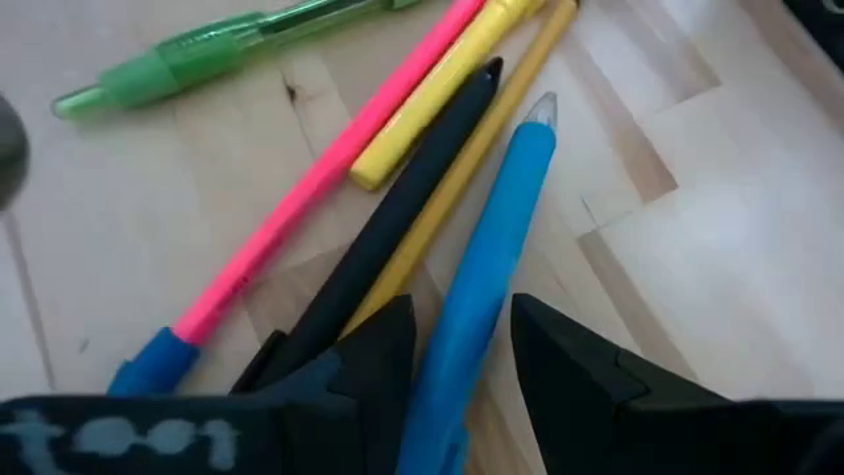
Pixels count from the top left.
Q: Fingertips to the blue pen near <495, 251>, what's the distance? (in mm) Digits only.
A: 18
